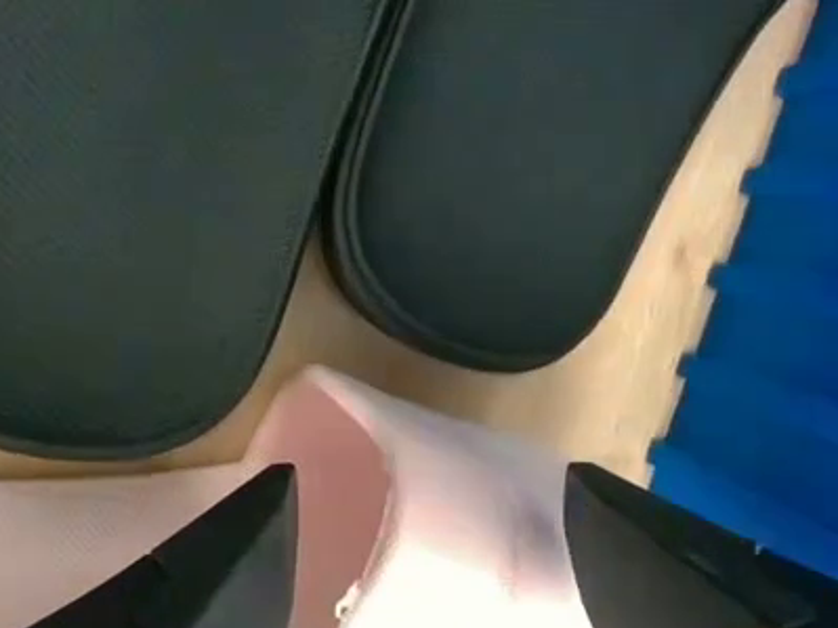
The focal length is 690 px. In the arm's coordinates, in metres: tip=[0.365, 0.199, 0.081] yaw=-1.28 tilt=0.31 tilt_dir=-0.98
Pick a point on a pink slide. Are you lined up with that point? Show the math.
Pink slide: at (429, 505)
Spot straight below the gripper: (448, 490)
Offset right in the image: about -0.003 m
Offset up in the image: about -0.001 m
Image right, in the arm's axes = (cos(yaw), sin(yaw)) = (cos(-1.28), sin(-1.28)) = (0.287, -0.958)
Image up, in the arm's axes = (-sin(yaw), cos(yaw)) = (0.958, 0.287)
Move = offset right * image right + offset up * image up = -0.003 * (0.287, -0.958) + (-0.001) * (0.958, 0.287) = (-0.002, 0.003) m
New position = tip + move = (0.365, 0.199) + (-0.002, 0.003) = (0.363, 0.202) m
Length of the move = sqrt((-0.002)^2 + 0.003^2) = 0.004 m
Lined up (within 0.02 m)? 0.004 < 0.02, so yes
